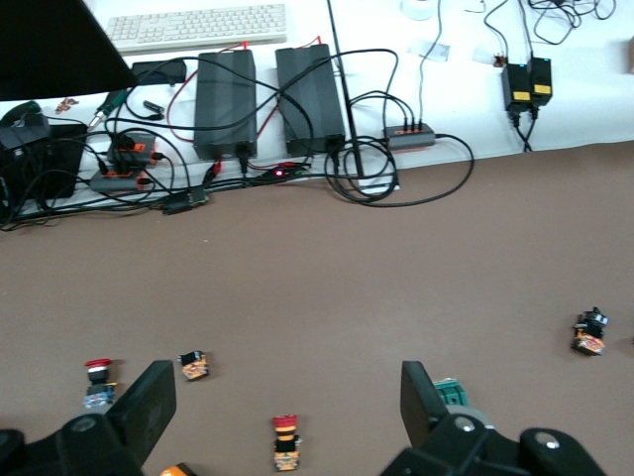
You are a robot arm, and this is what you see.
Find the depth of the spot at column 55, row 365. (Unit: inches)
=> About 25.5 inches
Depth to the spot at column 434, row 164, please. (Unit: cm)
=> About 77.2 centimeters
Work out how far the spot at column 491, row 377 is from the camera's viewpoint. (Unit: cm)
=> About 62.6 centimeters
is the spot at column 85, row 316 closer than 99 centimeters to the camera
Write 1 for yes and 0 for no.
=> 1
